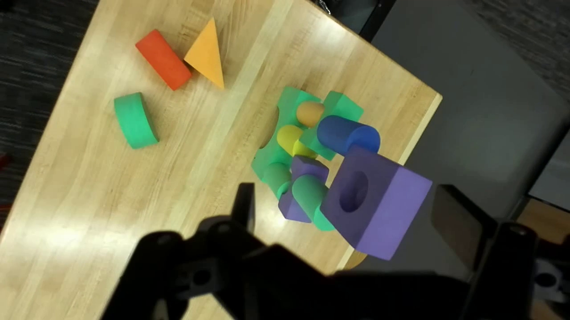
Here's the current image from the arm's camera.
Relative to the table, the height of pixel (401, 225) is three hundred forty-three millimetres.
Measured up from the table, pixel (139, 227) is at zero millimetres.
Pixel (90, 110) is zero millimetres above the table.
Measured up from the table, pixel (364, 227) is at three hundred thirty-nine millimetres.
